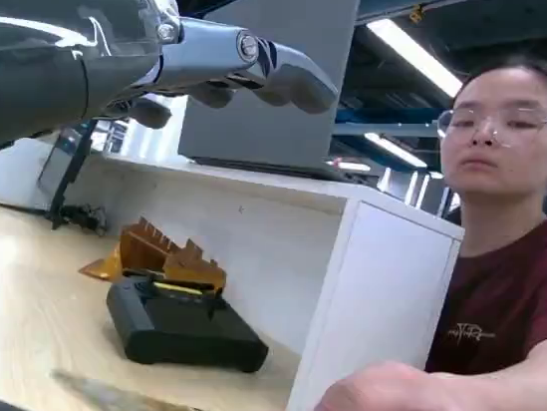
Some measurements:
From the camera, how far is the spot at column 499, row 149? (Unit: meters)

approximately 0.654 m

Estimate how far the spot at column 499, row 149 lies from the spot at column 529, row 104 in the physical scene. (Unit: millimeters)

approximately 70 mm

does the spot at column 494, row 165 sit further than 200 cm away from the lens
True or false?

false

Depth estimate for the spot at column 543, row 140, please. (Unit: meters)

approximately 0.645 m

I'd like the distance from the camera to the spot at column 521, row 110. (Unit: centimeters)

approximately 64.5 cm

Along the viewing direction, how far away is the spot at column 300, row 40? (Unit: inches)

approximately 22.2 in

